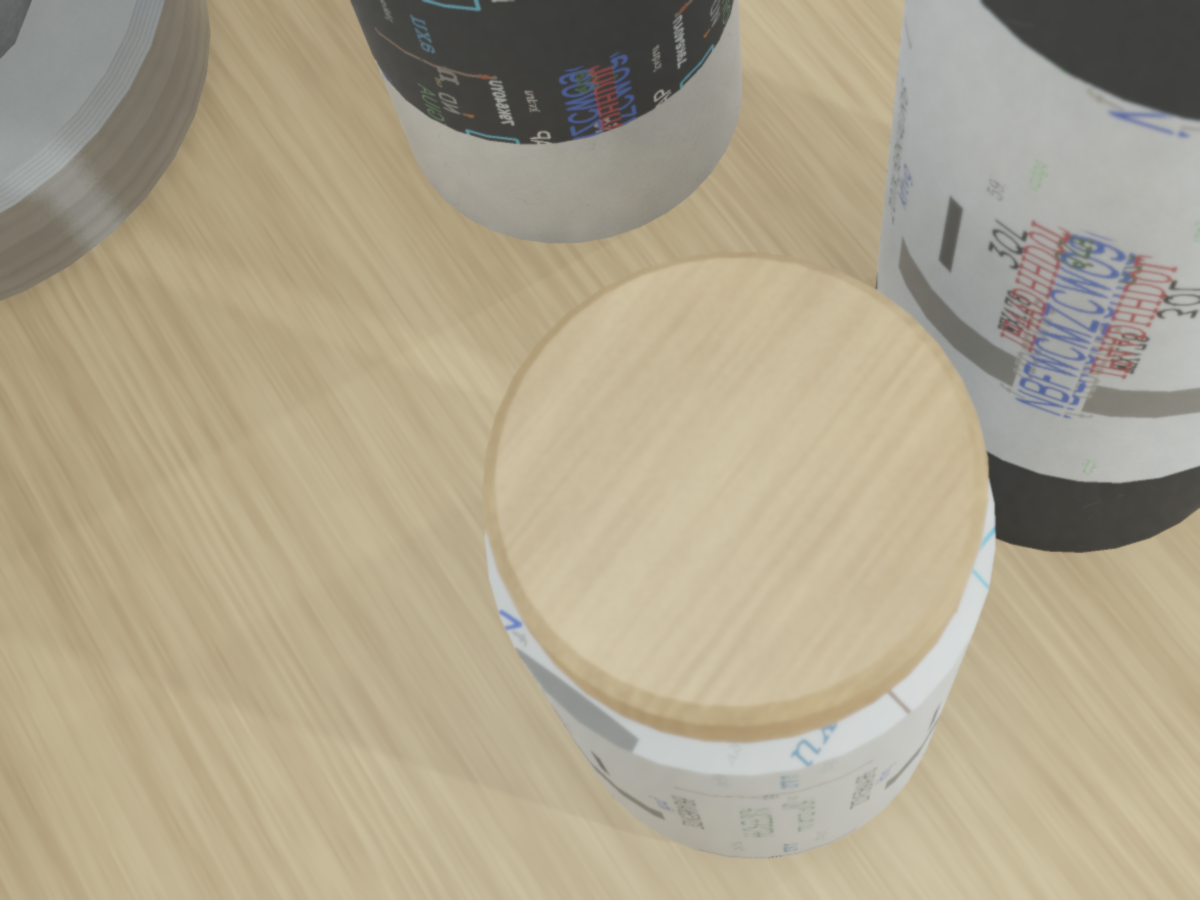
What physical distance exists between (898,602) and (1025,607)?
121 mm

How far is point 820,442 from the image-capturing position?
207 millimetres

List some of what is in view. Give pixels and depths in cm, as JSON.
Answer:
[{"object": "jar", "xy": [741, 544], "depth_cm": 20.3}]

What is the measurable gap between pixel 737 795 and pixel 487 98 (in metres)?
0.140

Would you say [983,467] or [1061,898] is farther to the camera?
[1061,898]

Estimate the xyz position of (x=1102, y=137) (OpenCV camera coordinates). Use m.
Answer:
(0.057, -0.036, 0.185)

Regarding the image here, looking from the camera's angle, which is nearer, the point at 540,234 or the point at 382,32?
the point at 382,32

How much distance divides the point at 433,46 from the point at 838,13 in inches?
4.50

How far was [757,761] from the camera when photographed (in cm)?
21.2

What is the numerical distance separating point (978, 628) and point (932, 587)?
11.7 cm

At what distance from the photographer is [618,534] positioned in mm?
205

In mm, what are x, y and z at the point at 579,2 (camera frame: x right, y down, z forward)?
(-3, -76, 274)

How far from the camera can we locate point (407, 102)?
0.320m

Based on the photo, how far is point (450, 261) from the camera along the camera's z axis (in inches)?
13.82

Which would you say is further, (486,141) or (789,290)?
(486,141)

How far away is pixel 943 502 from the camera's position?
0.202m

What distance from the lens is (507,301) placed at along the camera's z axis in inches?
13.62

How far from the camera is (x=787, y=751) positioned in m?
0.211
